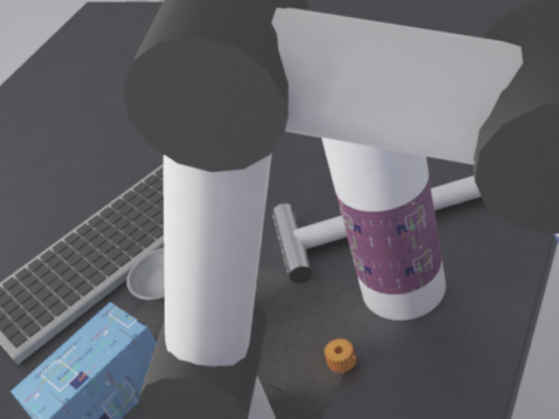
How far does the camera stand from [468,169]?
963 mm

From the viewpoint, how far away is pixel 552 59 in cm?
39.3

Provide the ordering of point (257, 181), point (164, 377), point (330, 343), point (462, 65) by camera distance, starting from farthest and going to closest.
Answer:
point (330, 343) > point (164, 377) > point (257, 181) > point (462, 65)

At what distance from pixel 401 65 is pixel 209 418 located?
34.6cm

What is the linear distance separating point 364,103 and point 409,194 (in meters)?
0.32

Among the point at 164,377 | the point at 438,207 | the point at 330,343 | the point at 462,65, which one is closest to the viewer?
the point at 462,65

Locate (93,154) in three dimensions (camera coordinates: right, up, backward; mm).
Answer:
(-279, 83, -1186)

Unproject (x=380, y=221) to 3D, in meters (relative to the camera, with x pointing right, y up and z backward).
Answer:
(0.092, -0.011, -0.727)

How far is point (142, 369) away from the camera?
2.661 feet

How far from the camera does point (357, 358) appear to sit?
0.80 meters

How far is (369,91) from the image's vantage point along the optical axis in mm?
406

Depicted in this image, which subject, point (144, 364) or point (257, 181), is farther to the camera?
point (144, 364)

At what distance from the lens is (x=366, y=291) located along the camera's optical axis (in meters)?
0.82

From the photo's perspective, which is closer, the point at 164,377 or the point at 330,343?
the point at 164,377

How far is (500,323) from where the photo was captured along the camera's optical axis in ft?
2.59

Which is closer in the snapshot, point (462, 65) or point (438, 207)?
point (462, 65)

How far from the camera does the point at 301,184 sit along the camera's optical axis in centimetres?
101.8

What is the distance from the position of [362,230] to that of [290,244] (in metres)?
0.17

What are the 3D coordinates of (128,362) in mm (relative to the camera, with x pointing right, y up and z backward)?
(-150, -153, -793)

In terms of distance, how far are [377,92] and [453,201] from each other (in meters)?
0.53

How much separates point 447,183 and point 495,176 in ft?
1.72

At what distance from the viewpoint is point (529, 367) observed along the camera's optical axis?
5.202ft

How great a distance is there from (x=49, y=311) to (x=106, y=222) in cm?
14.8
